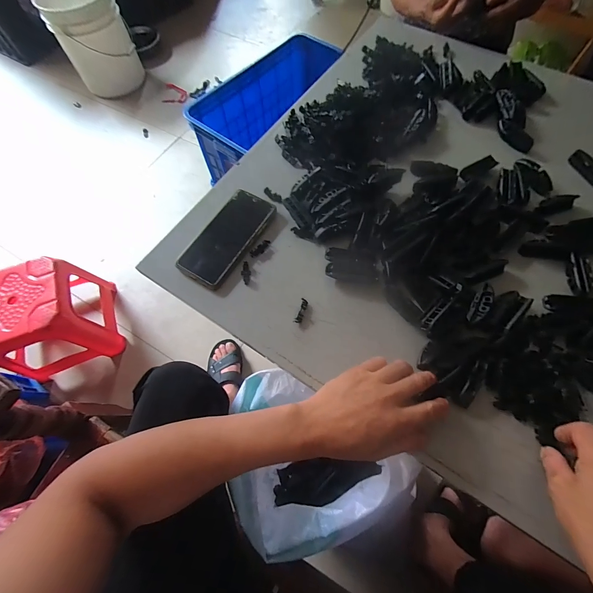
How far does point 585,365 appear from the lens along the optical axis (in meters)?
0.358

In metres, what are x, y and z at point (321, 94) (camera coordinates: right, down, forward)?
(0.048, -0.392, 0.573)

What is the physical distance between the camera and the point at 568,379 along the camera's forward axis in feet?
1.166

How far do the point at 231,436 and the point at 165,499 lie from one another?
9.5 cm

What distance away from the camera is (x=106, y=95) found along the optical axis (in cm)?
140.0

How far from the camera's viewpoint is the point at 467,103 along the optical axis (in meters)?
0.543

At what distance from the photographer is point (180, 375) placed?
0.401 m

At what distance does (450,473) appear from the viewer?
332mm

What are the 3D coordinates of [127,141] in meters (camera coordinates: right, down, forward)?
(-0.718, -0.659, 1.254)

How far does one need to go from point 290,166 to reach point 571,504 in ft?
1.756

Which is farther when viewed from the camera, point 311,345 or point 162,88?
point 162,88

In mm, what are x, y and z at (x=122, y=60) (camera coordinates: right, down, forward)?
(-765, -1037, 1296)

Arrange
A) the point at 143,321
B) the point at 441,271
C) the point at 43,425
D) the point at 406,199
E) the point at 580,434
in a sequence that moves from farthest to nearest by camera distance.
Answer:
the point at 143,321 → the point at 43,425 → the point at 406,199 → the point at 441,271 → the point at 580,434

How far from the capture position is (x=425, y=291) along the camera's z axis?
388 millimetres

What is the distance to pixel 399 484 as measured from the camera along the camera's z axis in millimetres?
437

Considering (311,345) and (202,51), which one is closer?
(311,345)

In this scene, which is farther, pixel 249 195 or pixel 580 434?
pixel 249 195

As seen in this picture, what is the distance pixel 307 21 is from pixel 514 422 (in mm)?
2107

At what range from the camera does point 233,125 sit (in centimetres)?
108.7

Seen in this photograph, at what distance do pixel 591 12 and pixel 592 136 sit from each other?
94.8 cm

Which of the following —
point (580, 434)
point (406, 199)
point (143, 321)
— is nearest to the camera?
point (580, 434)

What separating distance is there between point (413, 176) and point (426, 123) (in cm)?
11.8

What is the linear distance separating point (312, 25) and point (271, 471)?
6.958ft
